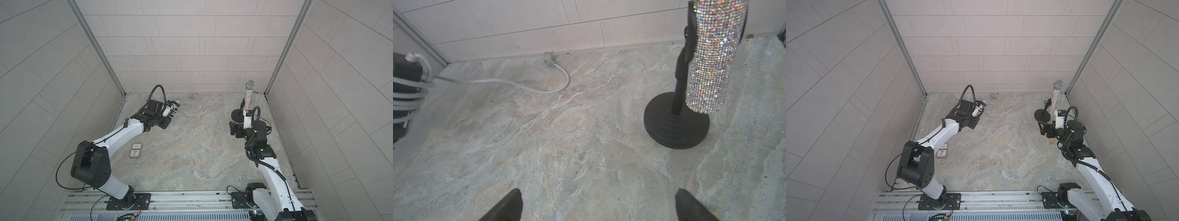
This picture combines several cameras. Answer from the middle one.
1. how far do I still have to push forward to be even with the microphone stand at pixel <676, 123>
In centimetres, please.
Something like 19.1 cm.
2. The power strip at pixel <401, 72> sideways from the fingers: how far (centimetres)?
My estimate is 28.8 cm to the left.
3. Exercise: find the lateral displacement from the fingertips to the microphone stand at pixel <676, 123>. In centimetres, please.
Approximately 13.7 cm to the right.
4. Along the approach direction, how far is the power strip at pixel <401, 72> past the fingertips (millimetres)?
Roughly 169 mm ahead of the tips.
